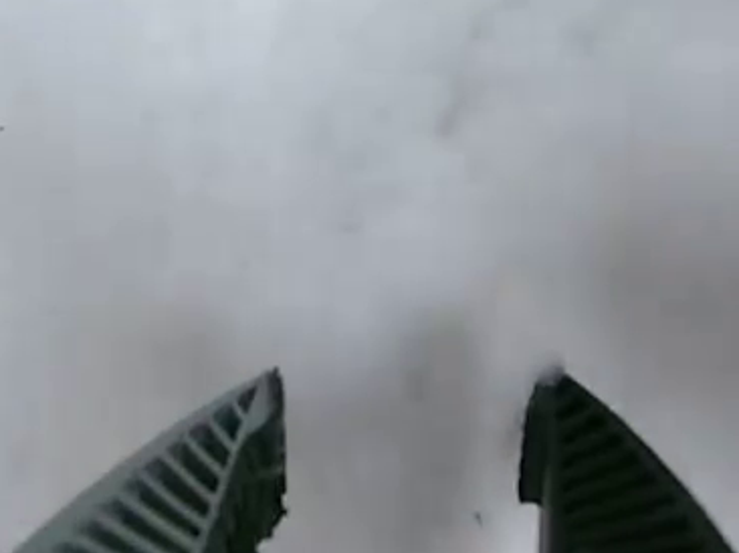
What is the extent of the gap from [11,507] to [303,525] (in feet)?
0.18

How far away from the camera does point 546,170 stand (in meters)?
0.14

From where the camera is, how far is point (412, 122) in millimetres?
152

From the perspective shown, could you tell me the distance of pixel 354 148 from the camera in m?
0.15

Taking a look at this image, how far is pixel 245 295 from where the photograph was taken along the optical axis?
155 millimetres

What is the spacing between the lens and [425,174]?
150mm

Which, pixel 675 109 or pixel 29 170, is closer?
pixel 675 109

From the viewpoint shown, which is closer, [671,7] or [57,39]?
[671,7]

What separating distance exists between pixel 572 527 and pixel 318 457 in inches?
2.44

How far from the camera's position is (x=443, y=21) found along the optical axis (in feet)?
0.51

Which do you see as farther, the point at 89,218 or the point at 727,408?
the point at 89,218

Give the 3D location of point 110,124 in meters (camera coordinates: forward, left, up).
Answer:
(0.170, 0.049, 0.029)

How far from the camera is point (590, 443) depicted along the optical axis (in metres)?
0.10

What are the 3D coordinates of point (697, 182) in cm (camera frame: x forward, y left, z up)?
(13.8, -4.9, 1.4)

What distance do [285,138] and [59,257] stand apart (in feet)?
0.16

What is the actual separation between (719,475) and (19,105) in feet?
0.46

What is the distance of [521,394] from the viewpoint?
0.14 meters

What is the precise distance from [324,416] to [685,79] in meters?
0.08

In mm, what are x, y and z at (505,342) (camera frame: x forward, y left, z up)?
(141, -21, -10)

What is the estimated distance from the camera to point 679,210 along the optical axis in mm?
138

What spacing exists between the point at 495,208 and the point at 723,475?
50 millimetres
